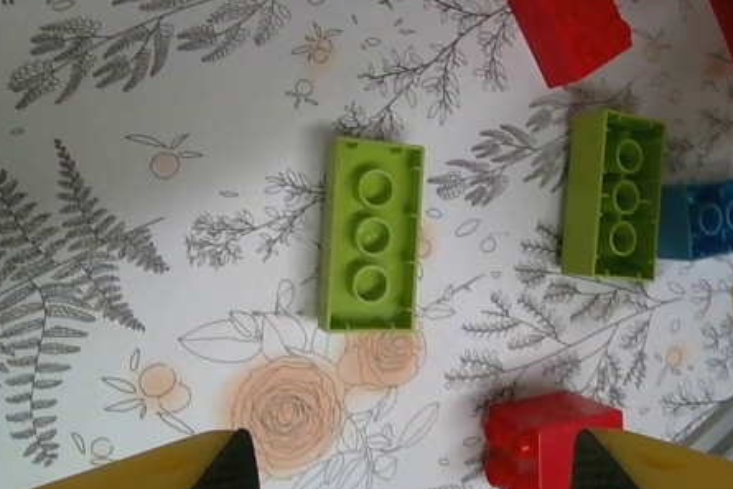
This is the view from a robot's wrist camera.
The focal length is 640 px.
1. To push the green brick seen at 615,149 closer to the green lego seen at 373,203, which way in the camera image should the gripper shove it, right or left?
Left.
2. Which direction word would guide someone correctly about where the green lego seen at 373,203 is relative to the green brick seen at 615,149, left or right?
Left.
